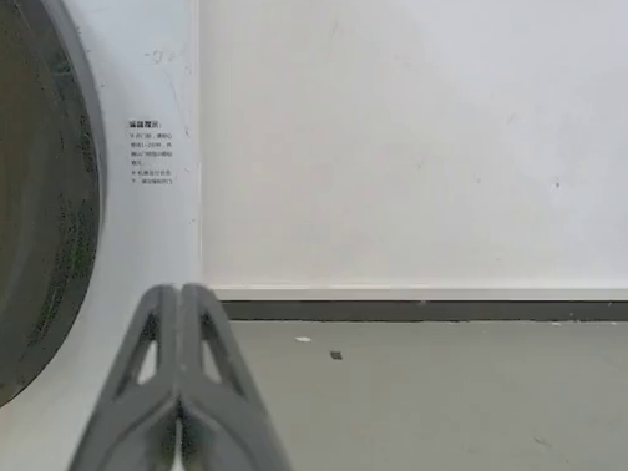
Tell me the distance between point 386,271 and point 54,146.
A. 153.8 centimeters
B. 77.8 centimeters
B.

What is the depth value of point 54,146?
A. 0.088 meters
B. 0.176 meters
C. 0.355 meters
C.

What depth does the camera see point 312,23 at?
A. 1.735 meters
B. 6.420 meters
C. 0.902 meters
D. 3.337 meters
C.

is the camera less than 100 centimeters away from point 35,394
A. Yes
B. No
A.

